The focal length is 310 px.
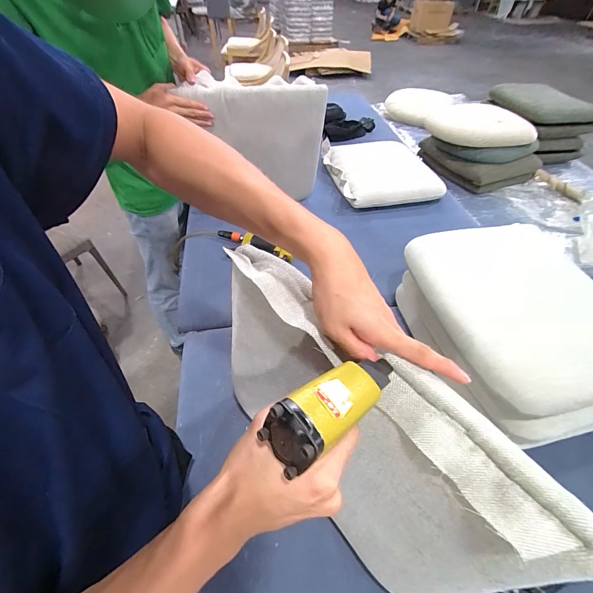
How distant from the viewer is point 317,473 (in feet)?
0.750

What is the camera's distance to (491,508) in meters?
0.239

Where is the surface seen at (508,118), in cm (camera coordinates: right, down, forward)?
(93.7, -79.0, 136.6)

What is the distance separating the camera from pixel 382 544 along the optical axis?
1.299ft

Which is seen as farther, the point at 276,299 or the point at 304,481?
the point at 276,299

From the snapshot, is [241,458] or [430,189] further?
[430,189]

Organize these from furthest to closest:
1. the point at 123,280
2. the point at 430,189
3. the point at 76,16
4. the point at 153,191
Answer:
the point at 123,280
the point at 430,189
the point at 153,191
the point at 76,16

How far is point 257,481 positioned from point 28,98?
31.6cm

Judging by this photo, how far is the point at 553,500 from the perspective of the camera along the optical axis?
0.226 metres

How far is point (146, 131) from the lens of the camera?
31.8cm

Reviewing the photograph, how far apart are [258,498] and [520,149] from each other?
1724 mm

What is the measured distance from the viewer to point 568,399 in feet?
1.601

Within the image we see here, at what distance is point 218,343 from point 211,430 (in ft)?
0.657

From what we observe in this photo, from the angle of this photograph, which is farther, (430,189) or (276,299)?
(430,189)

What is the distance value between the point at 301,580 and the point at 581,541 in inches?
16.98

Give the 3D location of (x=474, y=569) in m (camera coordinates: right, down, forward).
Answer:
(0.162, 0.248, 0.281)

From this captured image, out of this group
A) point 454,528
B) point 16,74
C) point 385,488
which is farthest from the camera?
point 385,488

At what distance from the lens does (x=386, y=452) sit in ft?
1.034

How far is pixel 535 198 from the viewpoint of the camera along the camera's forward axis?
54.23 inches

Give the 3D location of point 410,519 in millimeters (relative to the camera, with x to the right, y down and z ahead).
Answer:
(121, 236, 327)

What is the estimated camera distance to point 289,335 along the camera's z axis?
371mm

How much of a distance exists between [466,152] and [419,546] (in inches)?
61.06

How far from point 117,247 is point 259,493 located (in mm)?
2501
